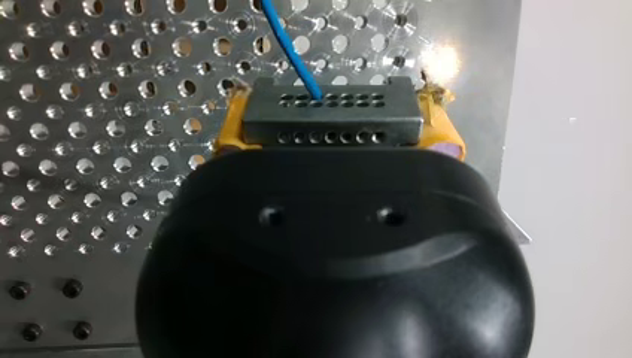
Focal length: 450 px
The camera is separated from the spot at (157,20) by 22.3 centimetres.
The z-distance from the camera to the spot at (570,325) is 32.2 centimetres.
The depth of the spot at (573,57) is 25.1 centimetres.
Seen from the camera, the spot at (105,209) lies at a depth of 25.5 centimetres.
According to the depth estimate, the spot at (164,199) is 25.4 centimetres from the camera.
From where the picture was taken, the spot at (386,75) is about 23.9 centimetres away.
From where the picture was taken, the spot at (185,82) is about 23.4 centimetres away.
